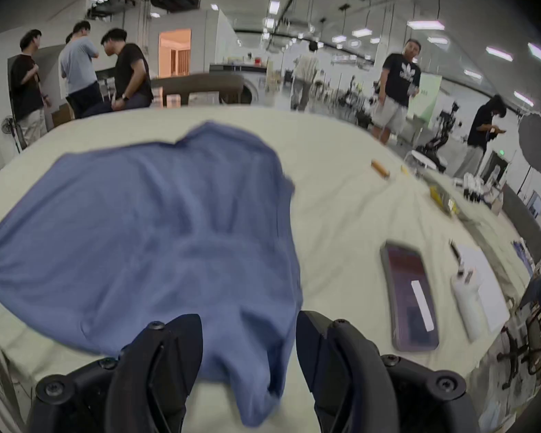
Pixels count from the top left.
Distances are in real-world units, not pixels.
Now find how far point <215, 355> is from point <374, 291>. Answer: 19.9 centimeters
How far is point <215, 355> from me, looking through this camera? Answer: 13.8 centimeters
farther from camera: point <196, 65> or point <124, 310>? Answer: point <196, 65>
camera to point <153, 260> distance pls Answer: 20.6 centimeters
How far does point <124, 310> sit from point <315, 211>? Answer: 30.0 centimeters
